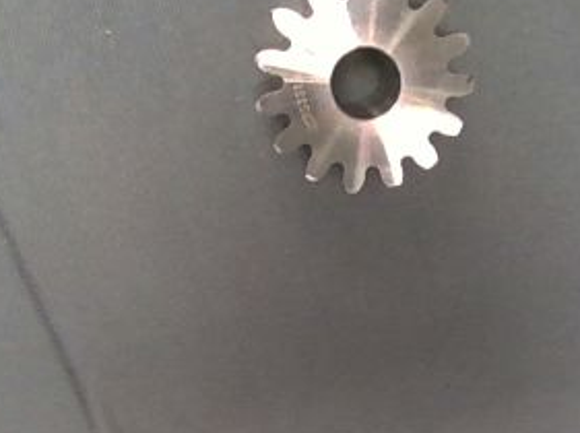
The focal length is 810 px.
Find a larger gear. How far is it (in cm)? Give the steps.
Position in the image: (364, 77)
Edges: (281, 85), (450, 70)
Span in the image = sqrt((450 - 281)^2 + (85 - 70)^2) = 170 px
Physical span ≈ 4.0 cm
Depth = focal length * physical span / span in the image = 810 * 4.0 / 170 = 19.1 cm
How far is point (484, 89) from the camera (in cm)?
22.5
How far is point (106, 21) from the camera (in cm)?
20.6
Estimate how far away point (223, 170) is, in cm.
22.4
